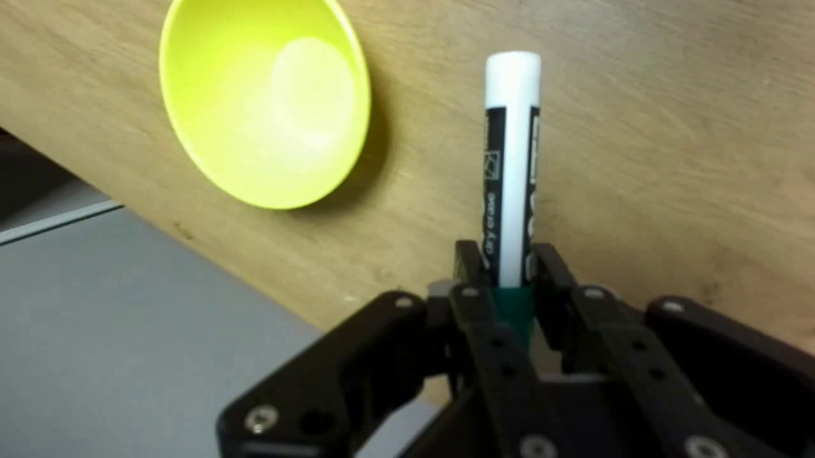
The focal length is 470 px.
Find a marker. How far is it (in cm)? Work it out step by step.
Pixel: (513, 67)
Opposite edges: (506, 288), (514, 52)
Span in pixels = sqrt((514 - 506)^2 + (288 - 52)^2) = 236 px
Physical span: about 7.4 cm
Distance from the camera = focal length * physical span / span in pixels = 470 * 7.4 / 236 = 14.7 cm
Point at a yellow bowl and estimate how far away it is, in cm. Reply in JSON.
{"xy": [264, 70], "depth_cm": 39.0}
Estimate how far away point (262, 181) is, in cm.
38.6
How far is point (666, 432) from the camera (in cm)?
7.3
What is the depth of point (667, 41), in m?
0.295
